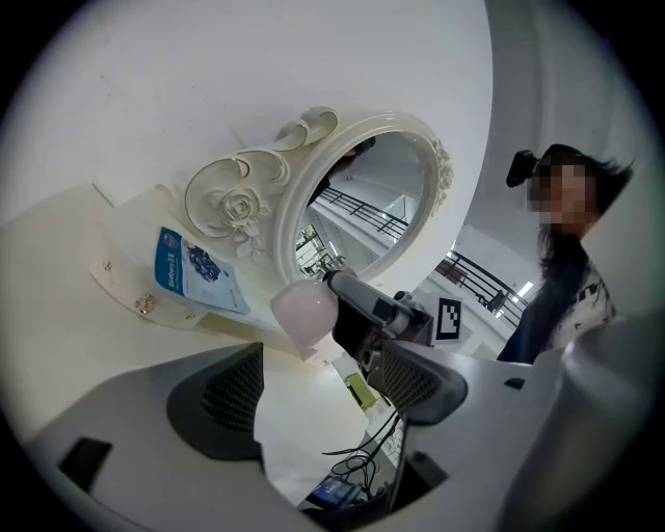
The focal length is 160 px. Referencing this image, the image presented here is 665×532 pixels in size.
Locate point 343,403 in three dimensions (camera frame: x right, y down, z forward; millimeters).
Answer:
(43, 510, 464)

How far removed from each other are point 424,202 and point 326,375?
0.78 metres

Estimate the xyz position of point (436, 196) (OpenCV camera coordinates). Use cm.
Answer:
(40.0, -26.0, 50.4)

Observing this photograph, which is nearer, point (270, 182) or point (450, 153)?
point (270, 182)

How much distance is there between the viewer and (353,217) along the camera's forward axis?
409.7 centimetres

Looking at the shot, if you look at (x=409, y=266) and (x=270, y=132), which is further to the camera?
(x=409, y=266)

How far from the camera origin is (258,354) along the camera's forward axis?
0.246 ft

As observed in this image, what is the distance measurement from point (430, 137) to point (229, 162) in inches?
20.03

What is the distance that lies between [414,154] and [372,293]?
498 mm

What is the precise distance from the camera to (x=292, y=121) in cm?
20.3

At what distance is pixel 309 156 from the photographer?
0.779 feet

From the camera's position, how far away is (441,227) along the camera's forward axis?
0.71m

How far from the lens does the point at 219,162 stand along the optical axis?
17.8 centimetres

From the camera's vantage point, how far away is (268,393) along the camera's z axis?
25.3 cm

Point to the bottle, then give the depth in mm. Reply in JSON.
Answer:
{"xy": [303, 315], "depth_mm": 158}

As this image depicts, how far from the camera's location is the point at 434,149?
0.36m

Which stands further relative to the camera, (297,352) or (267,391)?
(297,352)

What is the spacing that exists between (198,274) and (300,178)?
21.9 centimetres
